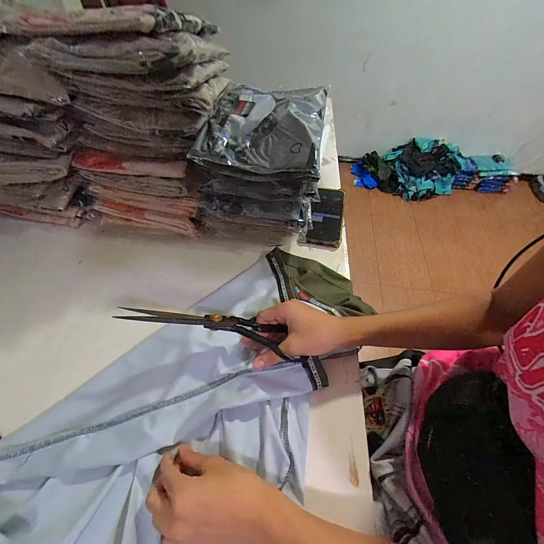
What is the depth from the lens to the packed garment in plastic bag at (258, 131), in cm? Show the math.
Opposite edges: (187, 153), (321, 153)
True size across the line of sight ≈ 21.7 cm
Size in the image = 321 - 187 = 134 px
Focal length ≈ 270 px
Depth = focal length * true size / size in the image = 270 * 21.7 / 134 = 43.7 cm
